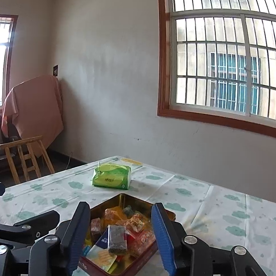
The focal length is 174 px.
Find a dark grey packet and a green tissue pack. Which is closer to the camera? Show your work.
Dark grey packet: at (117, 238), depth ~ 31.6 cm
Green tissue pack: at (112, 177), depth ~ 62.5 cm
Depths: 31.6 < 62.5
Closer to the camera: dark grey packet
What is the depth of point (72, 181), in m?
0.670
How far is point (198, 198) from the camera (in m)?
0.562
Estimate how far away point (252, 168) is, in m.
1.015
